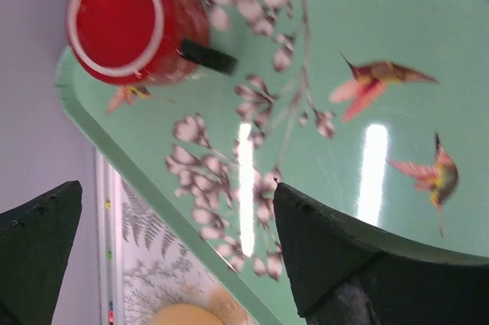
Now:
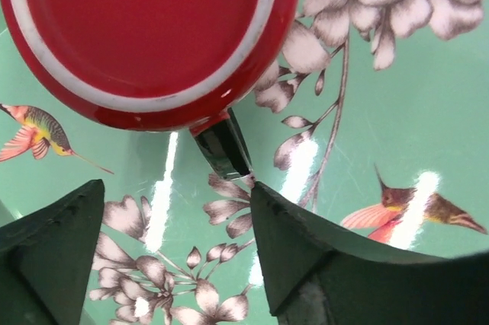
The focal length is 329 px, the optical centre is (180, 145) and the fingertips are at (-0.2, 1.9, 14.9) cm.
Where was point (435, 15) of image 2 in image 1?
out of view
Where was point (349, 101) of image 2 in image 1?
[311, 18]
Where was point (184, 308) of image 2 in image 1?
[239, 190]
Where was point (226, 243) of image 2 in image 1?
[256, 132]
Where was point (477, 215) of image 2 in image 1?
[426, 71]
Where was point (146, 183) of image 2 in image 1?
[196, 103]
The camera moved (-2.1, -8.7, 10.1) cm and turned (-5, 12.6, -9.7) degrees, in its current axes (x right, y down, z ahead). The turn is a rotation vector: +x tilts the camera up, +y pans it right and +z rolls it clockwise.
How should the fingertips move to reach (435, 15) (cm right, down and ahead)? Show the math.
Same point in image 1: out of view, so can't triangulate
Estimated depth: about 14.9 cm
Right of the camera: about 11.8 cm
Down from the camera: about -6.0 cm
Offset = (right, down, depth) - fingertips = (11.8, -6.0, 14.9) - (-0.2, 1.9, 14.9) = (12.0, -7.9, 0.0) cm
Between the fingers? no
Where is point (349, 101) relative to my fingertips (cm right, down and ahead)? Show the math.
Same point in image 1: (311, 18)
Lens distortion: small
Corrected for the turn = (311, 18) rotated by (5, -12.6, 9.7) degrees = (257, 11)
Parallax in x = 257 - 349 = -92 px
Pixels from centre = 257 - 180 = 77 px
Depth = (focal length * move right - pixels from centre * move ahead) / parallax = (329 * (-2.1) - 77 * 10.1) / (-92) = (-690.9 - 777.7) / (-92) = -1468.6 / (-92) = 16.0 cm
Right of the camera = (x - centre x) * depth / focal length = (349 - 180) * 16.0 / 329 = 8.2 cm
Down from the camera = (y - centre y) * depth / focal length = (101 - 145) * 16.0 / 329 = -2.1 cm
Offset = (right, down, depth) - fingertips = (8.2, -2.1, 16.0) - (-0.2, 1.9, 14.9) = (8.4, -4.0, 1.1) cm
Between the fingers? no
